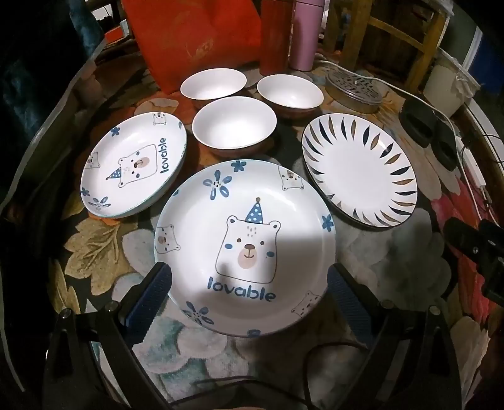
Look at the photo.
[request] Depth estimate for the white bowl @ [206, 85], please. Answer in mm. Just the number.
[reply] 301
